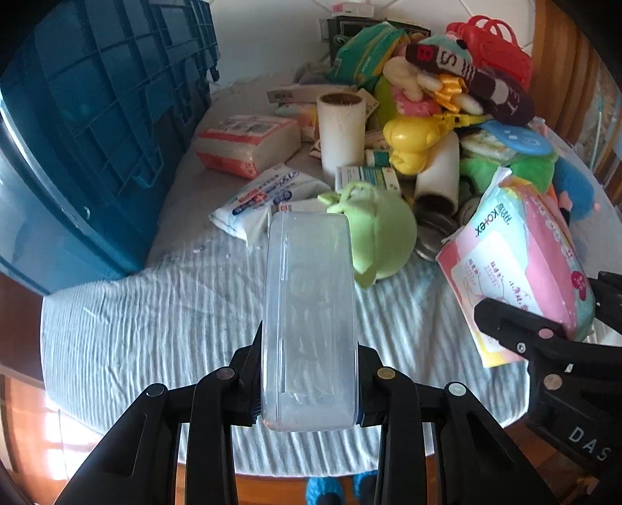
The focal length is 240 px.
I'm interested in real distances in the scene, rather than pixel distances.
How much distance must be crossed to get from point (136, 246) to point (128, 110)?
140 mm

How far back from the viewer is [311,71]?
0.307m

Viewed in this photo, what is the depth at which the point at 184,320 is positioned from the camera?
0.622 feet

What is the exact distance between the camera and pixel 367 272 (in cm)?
14.7

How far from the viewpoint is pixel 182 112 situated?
0.728ft

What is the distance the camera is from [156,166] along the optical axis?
0.595 feet

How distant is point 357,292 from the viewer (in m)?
0.188

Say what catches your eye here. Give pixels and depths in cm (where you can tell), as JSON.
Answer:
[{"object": "red plastic bag", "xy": [494, 47]}, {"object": "blue crate", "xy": [89, 128]}, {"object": "clear plastic box", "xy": [309, 311]}, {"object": "green plush", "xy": [379, 237], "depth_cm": 14.2}, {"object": "yellow toy", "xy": [414, 142], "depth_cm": 17.0}]

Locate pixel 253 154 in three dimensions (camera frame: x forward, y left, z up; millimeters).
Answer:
(229, 56, 117)

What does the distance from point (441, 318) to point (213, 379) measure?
170mm

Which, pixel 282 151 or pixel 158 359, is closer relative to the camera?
pixel 158 359

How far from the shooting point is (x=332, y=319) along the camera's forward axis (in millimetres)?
82

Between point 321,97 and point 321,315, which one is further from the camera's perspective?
point 321,97

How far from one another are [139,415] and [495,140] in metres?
0.318

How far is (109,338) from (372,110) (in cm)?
39.9

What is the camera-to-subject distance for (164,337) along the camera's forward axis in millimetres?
182

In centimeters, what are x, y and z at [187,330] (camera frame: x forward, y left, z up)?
(18.4, 10.3, -5.7)

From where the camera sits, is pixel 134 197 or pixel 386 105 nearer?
pixel 134 197
